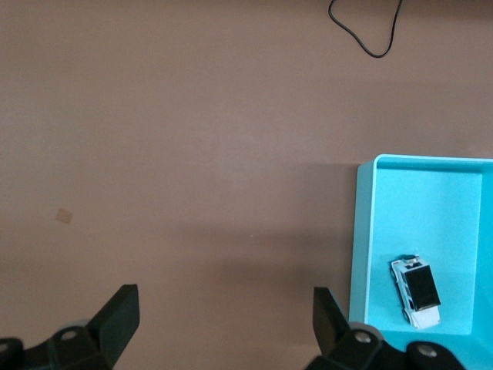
Input: Where does the bin at (362, 232) sit laterally compared with the fingertips? Roughly is fine.
Output: Right: 8 in.
Input: How far ahead of the fingertips, along the approach axis, is the bin at (362, 232)? Roughly is fine.
Output: Approx. 12 in.
